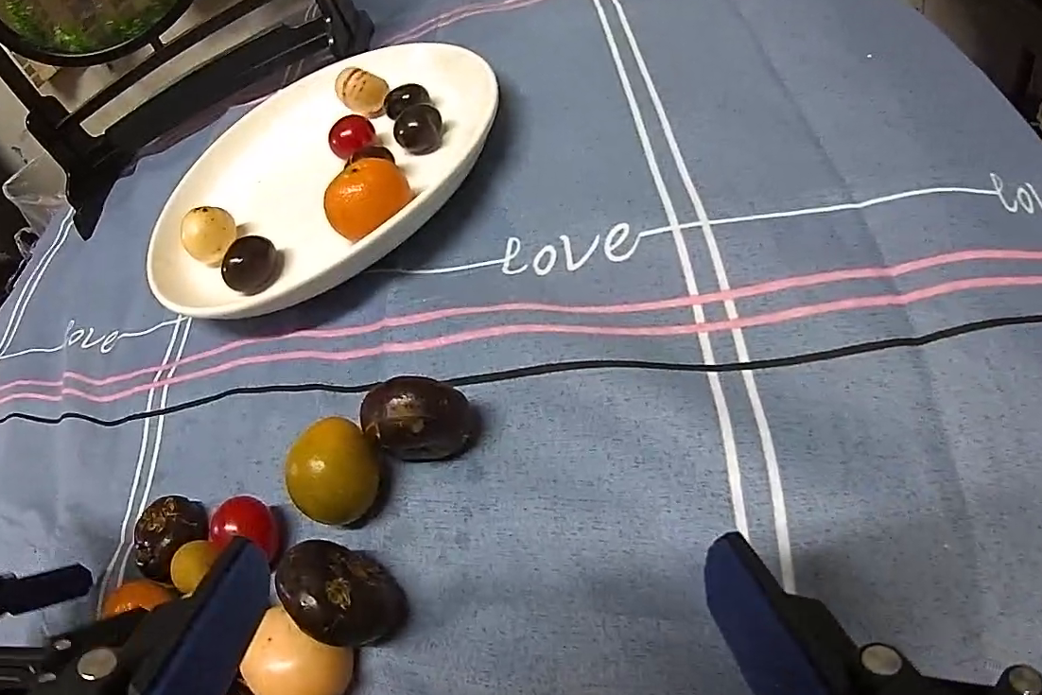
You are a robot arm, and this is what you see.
> First claim: the dark purple wrinkled fruit at 338,594 is not nearer the camera than the small orange at 369,189. Second claim: the small orange at 369,189 is not nearer the camera than the dark purple wrinkled fruit at 338,594. Which is mistaken, the second claim or the first claim?
the first claim
> To move the dark purple wrinkled fruit at 338,594 farther from the frame's centre, would a right or left pan of the camera help?
right
> If the goal is to get the white plate at 269,167 farther from the photo's vertical midline, should I tap its left or right side?
right
